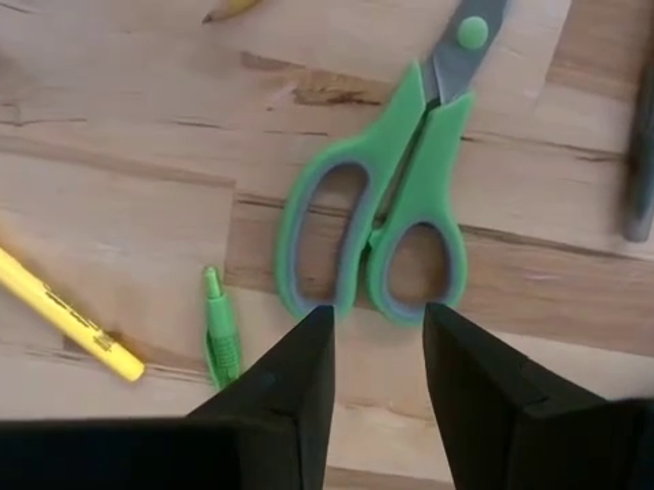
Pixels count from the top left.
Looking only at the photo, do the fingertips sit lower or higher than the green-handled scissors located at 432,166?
lower
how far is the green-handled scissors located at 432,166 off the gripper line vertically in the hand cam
27 millimeters up
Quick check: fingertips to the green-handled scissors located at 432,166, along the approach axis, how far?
60 millimeters
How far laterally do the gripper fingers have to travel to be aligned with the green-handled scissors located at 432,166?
23 millimeters to the right
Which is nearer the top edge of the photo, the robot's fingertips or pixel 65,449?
the robot's fingertips
